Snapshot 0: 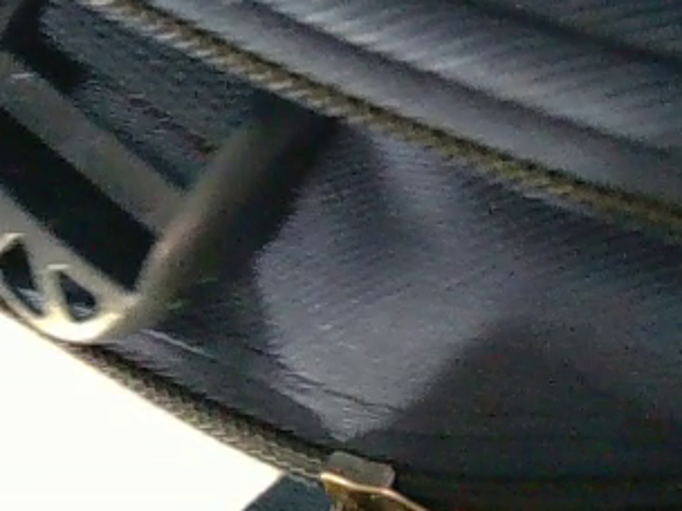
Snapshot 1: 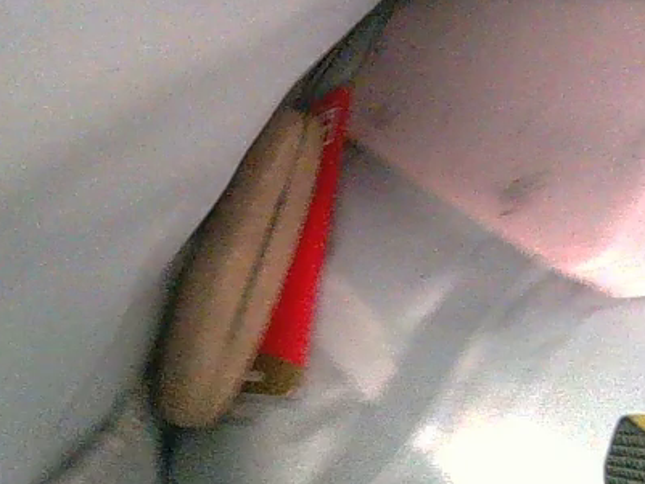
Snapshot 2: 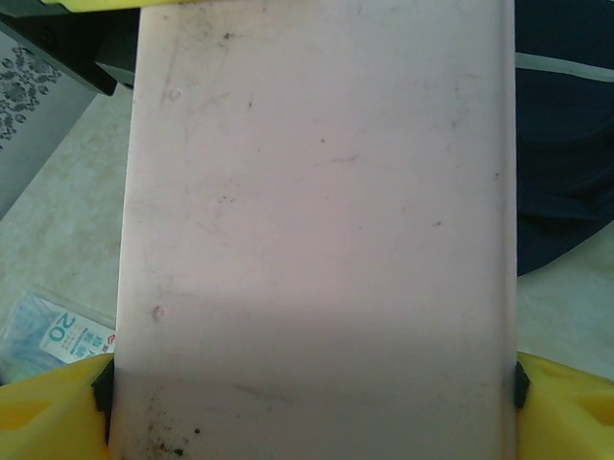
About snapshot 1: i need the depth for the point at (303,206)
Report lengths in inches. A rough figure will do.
12
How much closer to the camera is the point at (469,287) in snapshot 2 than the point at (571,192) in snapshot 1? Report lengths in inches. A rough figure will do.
6
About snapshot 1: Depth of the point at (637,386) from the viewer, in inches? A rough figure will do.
10
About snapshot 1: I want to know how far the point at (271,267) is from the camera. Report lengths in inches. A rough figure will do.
12
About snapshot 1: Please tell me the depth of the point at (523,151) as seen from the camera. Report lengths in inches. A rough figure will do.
10
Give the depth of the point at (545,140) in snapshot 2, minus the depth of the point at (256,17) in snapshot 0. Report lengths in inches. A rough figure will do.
6
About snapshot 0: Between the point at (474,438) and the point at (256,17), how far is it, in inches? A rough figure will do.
2
